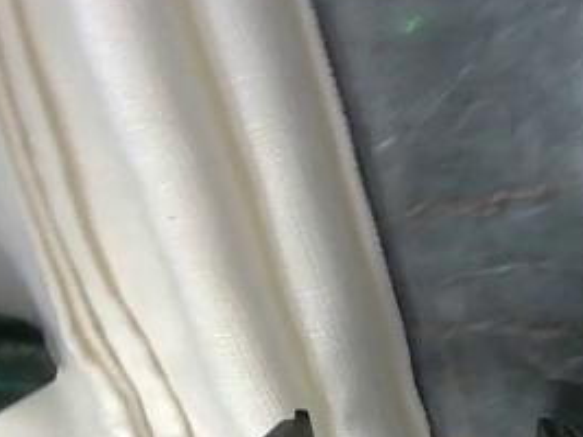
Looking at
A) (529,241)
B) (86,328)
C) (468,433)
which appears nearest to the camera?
(529,241)

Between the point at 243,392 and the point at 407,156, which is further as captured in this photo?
the point at 243,392

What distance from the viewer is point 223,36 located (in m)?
0.153

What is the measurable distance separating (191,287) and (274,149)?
37 mm

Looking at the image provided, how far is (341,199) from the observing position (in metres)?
0.154

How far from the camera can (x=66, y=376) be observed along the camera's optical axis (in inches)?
9.28

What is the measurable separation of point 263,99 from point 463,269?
45mm

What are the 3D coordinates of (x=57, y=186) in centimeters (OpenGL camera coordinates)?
(-5.2, 0.7, -20.9)

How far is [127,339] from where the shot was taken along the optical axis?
0.209 m

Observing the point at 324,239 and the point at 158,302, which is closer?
the point at 324,239

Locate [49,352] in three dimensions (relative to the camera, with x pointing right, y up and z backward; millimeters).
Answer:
(-63, -36, -236)

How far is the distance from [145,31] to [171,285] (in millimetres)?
53

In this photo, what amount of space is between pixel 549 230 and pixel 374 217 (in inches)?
1.40

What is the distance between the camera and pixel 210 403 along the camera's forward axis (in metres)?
0.190

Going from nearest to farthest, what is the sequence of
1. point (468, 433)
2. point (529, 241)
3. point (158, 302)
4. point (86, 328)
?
point (529, 241)
point (468, 433)
point (158, 302)
point (86, 328)

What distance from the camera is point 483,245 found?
0.141m

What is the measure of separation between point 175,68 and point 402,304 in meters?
0.058

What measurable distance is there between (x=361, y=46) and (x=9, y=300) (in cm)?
14.5

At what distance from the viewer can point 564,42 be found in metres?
0.121

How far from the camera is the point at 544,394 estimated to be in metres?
0.141

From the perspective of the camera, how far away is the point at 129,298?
20.5cm

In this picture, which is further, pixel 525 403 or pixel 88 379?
pixel 88 379

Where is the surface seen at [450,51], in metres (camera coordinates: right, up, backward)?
(0.025, 0.026, -0.134)
